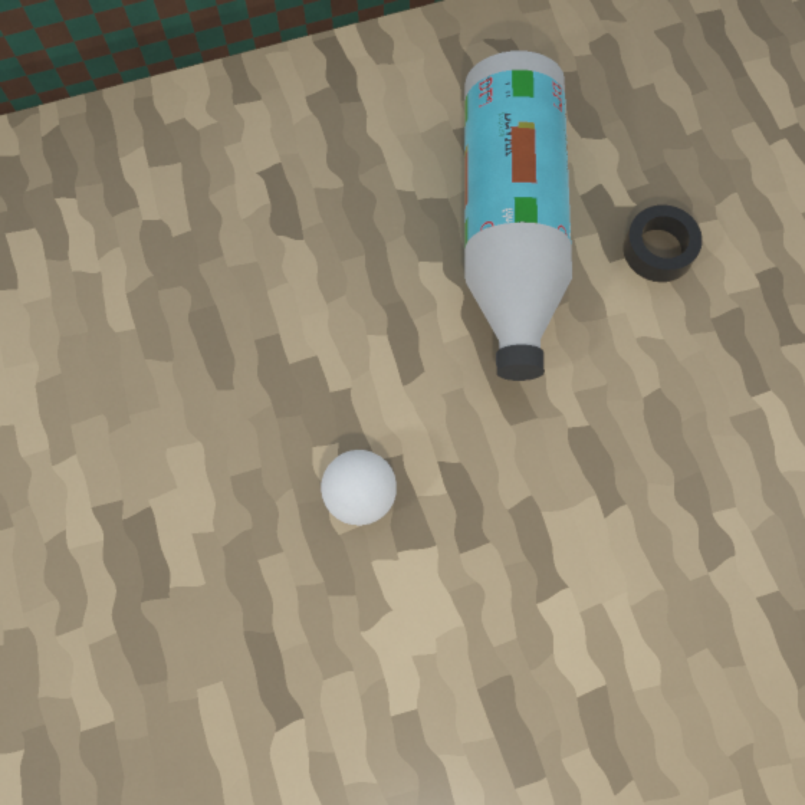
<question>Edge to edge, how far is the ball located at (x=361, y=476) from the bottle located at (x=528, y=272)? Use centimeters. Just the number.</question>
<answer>8.9</answer>
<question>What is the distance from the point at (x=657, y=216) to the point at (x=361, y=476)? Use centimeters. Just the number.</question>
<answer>27.6</answer>
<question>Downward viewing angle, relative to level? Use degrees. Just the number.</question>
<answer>71</answer>
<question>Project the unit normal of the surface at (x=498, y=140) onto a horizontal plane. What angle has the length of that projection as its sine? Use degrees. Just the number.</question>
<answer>26</answer>
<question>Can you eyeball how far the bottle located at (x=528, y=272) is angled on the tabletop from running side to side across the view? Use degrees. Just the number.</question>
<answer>89</answer>
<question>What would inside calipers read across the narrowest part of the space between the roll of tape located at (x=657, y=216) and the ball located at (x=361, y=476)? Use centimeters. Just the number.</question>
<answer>22.2</answer>
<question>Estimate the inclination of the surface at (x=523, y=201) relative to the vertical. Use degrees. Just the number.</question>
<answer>90</answer>
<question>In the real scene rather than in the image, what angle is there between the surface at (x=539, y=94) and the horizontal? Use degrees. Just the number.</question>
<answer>22</answer>
